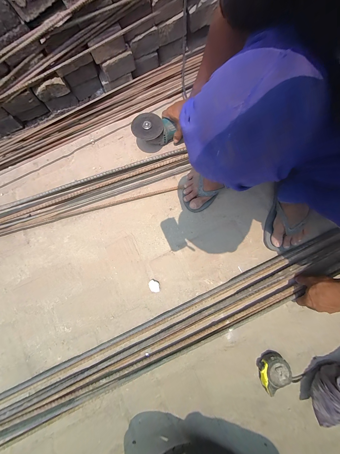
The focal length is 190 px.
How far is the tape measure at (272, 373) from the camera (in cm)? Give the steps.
Opposite edges: (263, 353), (286, 385)
True size ≈ 10.6 cm
Size in the image = √((286 - 263)² + (385 - 353)²) = 39 px
Distance = focal length · true size / size in the image = 190 · 10.6 / 39 = 51.6 cm
